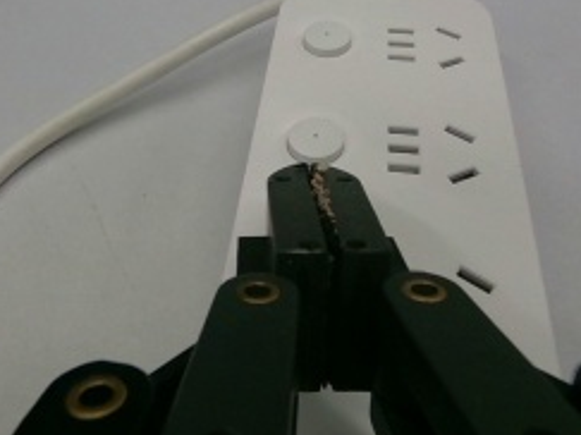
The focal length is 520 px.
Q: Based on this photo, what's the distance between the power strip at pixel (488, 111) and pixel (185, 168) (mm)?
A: About 91mm
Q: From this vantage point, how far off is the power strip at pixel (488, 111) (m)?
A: About 0.138m
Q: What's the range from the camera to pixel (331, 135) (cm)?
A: About 13.0cm
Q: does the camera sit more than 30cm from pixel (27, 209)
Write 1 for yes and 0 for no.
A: 0
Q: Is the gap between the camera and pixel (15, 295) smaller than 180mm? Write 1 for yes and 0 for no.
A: 1
